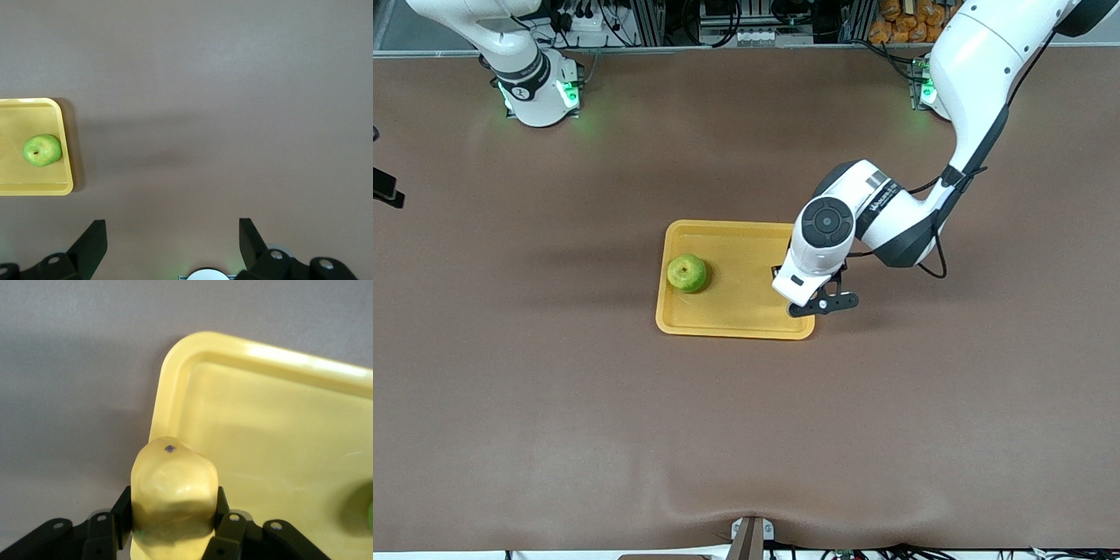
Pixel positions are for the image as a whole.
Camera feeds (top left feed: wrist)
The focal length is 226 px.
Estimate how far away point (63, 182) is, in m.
0.628
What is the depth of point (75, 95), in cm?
57.2
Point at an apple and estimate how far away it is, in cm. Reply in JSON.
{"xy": [42, 149], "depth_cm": 54.1}
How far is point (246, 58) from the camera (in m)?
0.525
